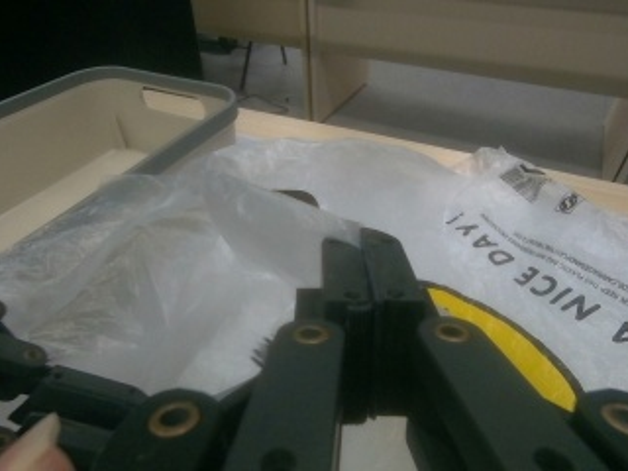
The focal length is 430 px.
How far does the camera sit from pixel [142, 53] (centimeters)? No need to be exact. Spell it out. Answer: one hundred twenty-seven centimetres
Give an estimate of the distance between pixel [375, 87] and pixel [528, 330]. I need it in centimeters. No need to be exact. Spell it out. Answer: two hundred twenty-five centimetres
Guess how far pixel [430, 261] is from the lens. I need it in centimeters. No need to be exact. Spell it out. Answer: thirty centimetres
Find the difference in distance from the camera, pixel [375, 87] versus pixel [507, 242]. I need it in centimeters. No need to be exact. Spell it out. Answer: two hundred two centimetres
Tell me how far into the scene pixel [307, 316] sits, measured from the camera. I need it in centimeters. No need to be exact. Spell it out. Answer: eight centimetres
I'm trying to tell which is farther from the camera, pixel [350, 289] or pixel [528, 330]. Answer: pixel [528, 330]
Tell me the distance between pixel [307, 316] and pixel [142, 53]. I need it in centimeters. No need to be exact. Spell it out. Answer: one hundred forty-one centimetres
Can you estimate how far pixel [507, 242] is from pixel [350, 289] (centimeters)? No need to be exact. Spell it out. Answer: twenty-five centimetres
